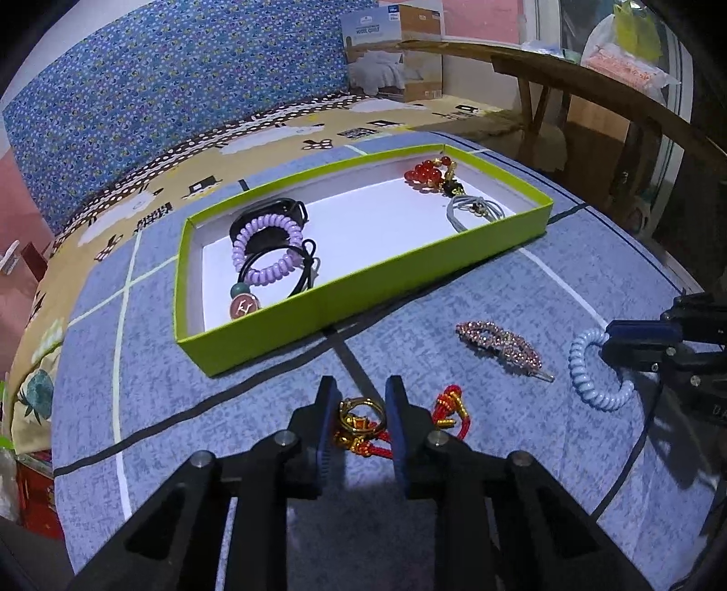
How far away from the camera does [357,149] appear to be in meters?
0.336

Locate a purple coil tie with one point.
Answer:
(263, 247)

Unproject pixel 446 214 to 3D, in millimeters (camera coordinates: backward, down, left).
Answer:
(-216, -81, -72)

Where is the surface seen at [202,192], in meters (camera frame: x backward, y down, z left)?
(-0.494, -0.259, 0.338)

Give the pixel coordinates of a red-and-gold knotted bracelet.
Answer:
(363, 428)

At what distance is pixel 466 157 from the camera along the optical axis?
0.244 m

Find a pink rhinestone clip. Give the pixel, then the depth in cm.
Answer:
[500,345], 13.3 cm

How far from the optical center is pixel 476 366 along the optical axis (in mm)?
130

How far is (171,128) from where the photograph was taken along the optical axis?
80.4cm

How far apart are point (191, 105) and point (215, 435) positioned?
133.5 cm

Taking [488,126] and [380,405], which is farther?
[488,126]

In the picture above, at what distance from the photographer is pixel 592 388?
0.107 meters

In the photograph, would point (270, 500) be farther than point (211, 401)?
No

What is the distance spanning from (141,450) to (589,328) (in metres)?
0.281

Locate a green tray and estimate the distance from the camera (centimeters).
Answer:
(291,329), 13.9 centimeters

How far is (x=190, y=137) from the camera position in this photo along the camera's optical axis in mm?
887

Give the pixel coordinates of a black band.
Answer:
(272,213)

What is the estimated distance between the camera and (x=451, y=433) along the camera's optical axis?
0.361ft

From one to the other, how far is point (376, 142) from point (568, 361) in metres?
0.368

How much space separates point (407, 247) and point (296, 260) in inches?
3.04

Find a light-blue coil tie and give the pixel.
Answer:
(586, 381)

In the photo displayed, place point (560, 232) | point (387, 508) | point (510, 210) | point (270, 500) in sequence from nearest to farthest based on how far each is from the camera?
point (270, 500) < point (387, 508) < point (560, 232) < point (510, 210)

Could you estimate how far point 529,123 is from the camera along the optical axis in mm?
564
